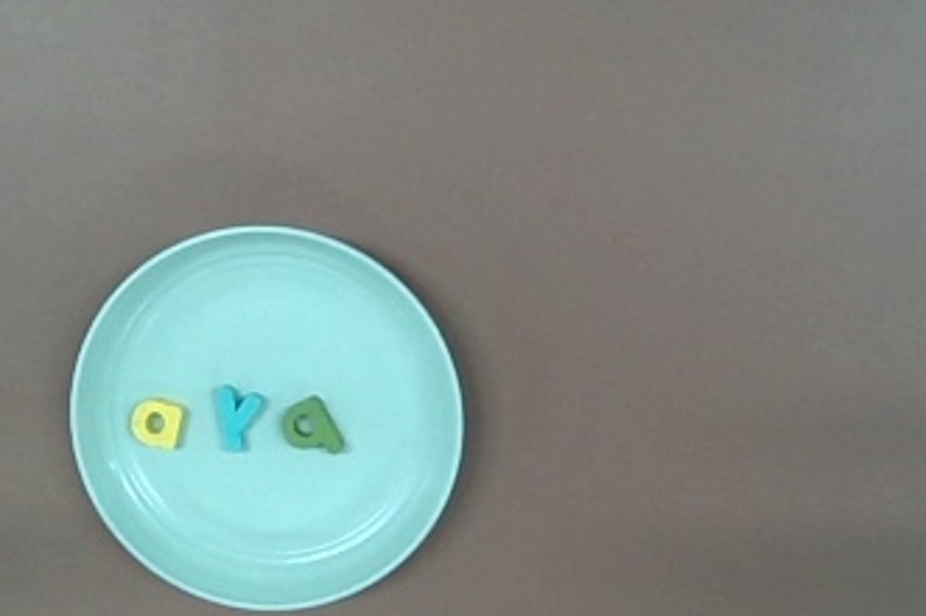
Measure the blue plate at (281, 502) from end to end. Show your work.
True span ≈ 19.8 cm
Endpoints: (71, 418), (463, 418)
Span in pixels = 463 - 71 = 392 px
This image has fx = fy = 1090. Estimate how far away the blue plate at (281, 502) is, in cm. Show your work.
Distance from the camera = focal length × true span / span in pixels = 1090 × 19.8 / 392 = 55.1 cm
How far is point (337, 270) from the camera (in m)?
0.542
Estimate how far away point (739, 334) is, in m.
0.550
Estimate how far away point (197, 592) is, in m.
0.558
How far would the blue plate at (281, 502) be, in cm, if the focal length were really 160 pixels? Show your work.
Distance from the camera = focal length × true span / span in pixels = 160 × 19.8 / 392 = 8.1 cm
